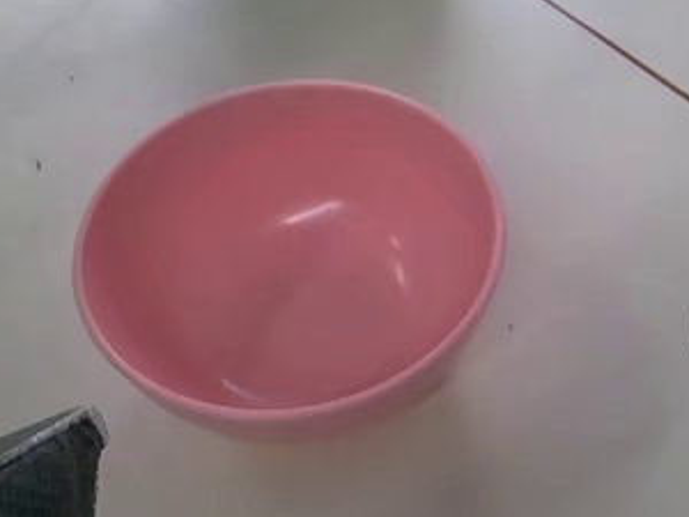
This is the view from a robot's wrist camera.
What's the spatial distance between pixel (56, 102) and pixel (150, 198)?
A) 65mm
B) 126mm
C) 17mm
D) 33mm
B

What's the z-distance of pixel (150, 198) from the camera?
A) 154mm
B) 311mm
B

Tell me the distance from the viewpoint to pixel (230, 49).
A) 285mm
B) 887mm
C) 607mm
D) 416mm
D

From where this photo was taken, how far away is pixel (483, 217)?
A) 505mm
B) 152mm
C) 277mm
C

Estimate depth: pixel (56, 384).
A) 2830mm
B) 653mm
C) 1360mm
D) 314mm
D

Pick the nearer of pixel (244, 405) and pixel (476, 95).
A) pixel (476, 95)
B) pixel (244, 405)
B

